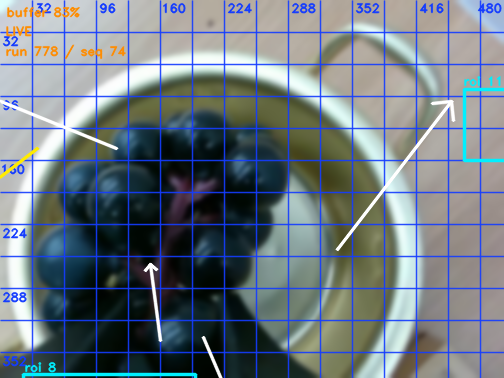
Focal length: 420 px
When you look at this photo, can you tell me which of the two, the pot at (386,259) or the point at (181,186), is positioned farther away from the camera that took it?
The pot at (386,259).
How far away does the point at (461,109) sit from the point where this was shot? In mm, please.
249 millimeters.
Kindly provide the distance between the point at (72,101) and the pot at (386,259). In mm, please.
198 millimeters.
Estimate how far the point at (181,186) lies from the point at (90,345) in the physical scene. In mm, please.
55 millimeters.
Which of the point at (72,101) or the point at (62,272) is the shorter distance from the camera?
The point at (62,272).
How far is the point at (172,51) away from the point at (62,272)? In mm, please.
184 millimeters.
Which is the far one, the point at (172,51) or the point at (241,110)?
The point at (172,51).
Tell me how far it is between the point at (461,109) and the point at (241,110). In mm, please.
140 millimeters.
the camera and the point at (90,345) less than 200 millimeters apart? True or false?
True.
